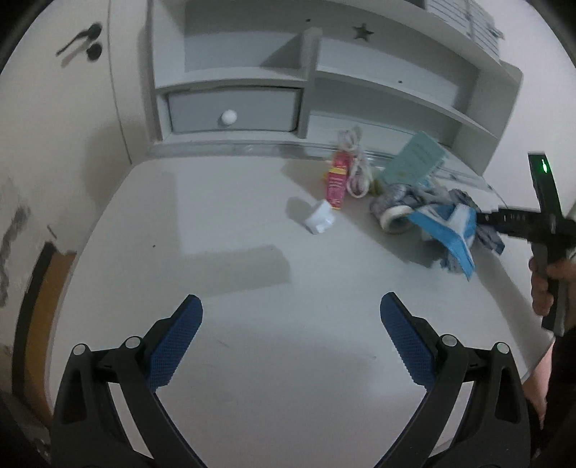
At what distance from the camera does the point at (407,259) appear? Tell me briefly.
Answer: The point at (407,259) is at a depth of 0.205 meters.
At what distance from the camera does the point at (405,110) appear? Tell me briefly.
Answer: The point at (405,110) is at a depth of 0.427 meters.
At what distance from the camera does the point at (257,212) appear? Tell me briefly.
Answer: The point at (257,212) is at a depth of 0.226 meters.
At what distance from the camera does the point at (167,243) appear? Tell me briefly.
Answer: The point at (167,243) is at a depth of 0.188 meters.
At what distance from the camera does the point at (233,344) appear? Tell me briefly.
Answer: The point at (233,344) is at a depth of 0.140 meters.
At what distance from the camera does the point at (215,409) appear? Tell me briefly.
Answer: The point at (215,409) is at a depth of 0.106 meters.
